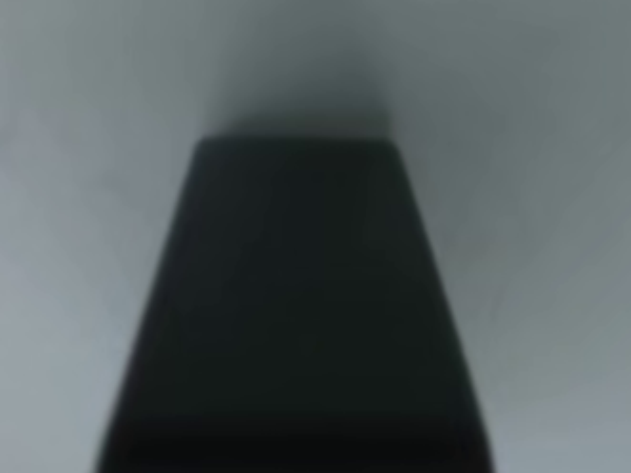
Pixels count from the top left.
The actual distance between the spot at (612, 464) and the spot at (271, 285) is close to 110 mm.
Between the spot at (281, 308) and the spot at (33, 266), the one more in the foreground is the spot at (281, 308).
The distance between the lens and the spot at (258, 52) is 182 mm.
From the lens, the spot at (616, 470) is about 209 mm away.
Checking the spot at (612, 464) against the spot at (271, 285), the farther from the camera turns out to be the spot at (612, 464).
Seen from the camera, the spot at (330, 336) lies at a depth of 111 mm.
